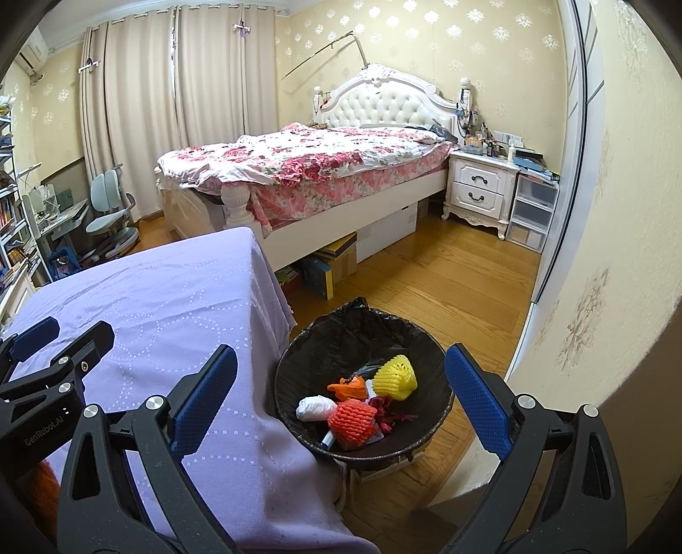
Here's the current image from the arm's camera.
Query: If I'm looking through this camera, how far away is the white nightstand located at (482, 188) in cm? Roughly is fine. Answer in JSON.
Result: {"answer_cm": 161}
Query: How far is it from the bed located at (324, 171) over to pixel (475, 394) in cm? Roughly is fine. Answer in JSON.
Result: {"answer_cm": 98}
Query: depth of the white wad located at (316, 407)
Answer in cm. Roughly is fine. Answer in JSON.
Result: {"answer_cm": 35}
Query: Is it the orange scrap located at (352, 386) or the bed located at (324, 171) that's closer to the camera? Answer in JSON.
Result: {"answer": "orange scrap"}
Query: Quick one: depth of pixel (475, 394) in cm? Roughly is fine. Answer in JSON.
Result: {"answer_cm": 8}
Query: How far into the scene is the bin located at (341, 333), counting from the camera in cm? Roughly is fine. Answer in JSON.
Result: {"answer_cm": 47}
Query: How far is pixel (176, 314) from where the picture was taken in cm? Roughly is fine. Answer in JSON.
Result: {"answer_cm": 30}
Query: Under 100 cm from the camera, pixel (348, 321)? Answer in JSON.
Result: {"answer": true}
